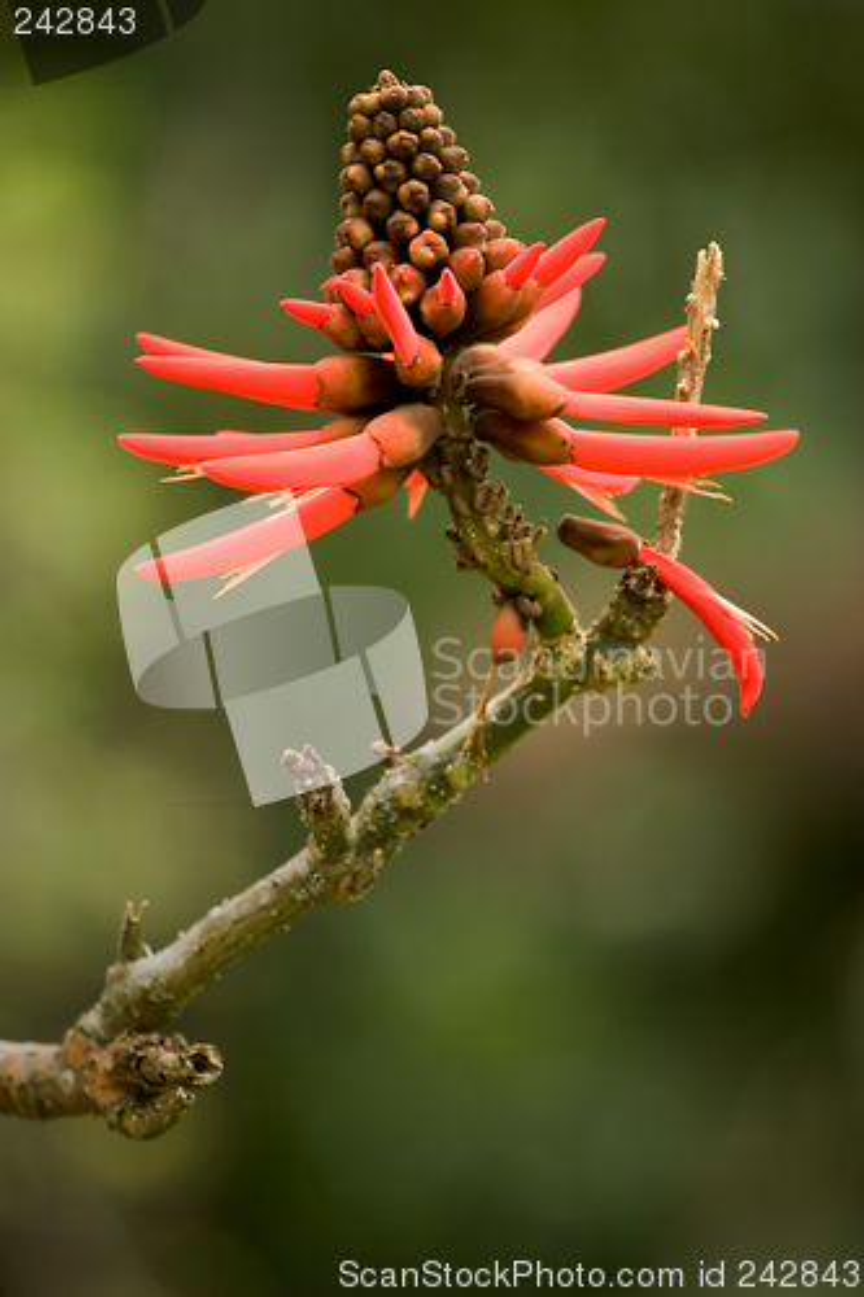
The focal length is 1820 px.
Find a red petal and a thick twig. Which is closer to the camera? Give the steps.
Red petal: pixel (678, 452), depth ≈ 33.1 cm
Thick twig: pixel (691, 382), depth ≈ 39.0 cm
Depths: 33.1 < 39.0
Closer: red petal
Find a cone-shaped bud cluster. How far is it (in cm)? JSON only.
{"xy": [421, 237], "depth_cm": 33.2}
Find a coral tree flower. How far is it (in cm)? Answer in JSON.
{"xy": [432, 359], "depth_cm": 33.0}
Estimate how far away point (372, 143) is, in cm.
33.6
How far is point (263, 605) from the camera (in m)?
0.401
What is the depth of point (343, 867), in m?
0.395
